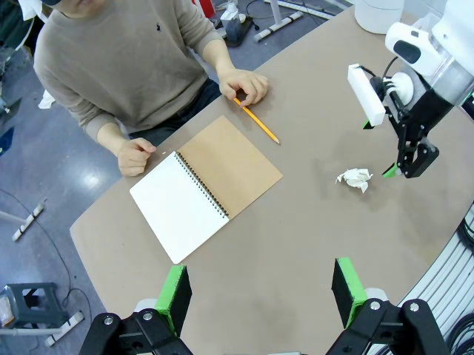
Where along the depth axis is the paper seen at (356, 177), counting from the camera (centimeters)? roughly 46.8 centimeters
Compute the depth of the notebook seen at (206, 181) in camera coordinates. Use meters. roughly 0.559 meters
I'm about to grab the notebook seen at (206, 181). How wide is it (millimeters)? roughly 278 millimeters
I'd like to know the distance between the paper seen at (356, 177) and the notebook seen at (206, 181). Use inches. roughly 11.9 inches
